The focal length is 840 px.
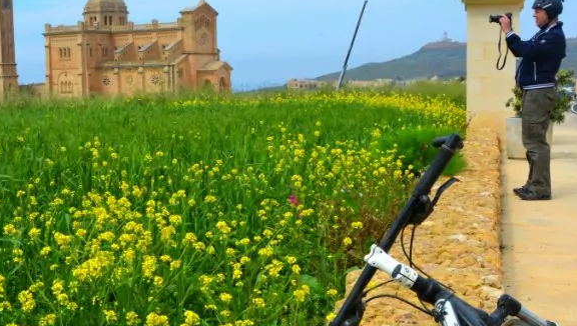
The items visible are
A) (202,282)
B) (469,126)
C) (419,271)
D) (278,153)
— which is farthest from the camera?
(469,126)

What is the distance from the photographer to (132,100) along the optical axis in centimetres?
1866

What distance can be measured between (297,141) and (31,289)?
16.5ft

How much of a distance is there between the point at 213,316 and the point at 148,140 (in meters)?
4.37

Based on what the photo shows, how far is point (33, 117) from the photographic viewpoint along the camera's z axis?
11.6 meters

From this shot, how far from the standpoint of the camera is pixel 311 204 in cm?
591

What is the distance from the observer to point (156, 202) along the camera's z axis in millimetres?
5020

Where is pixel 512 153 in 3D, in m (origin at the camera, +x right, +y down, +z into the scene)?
(3.21, -0.13, 12.50)

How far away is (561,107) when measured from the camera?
1345 cm

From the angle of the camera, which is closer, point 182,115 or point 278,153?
point 278,153

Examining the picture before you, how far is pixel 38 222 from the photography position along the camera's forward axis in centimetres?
483

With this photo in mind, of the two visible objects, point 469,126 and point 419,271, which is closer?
point 419,271

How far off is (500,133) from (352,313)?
1232 centimetres

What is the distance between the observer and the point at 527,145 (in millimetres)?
8204

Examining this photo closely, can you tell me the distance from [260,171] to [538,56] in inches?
129

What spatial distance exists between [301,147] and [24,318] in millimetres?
4531

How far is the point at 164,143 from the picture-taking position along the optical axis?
7706 mm

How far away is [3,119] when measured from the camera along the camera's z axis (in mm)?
11233

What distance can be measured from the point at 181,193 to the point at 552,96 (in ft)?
15.0

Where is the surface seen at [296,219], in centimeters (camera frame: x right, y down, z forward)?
(5, 38, 563)

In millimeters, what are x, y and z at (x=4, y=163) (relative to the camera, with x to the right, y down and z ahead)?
(-2150, 0, 6246)

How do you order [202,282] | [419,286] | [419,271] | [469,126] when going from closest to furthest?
[419,286] → [419,271] → [202,282] → [469,126]

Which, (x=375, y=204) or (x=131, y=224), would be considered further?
(x=375, y=204)
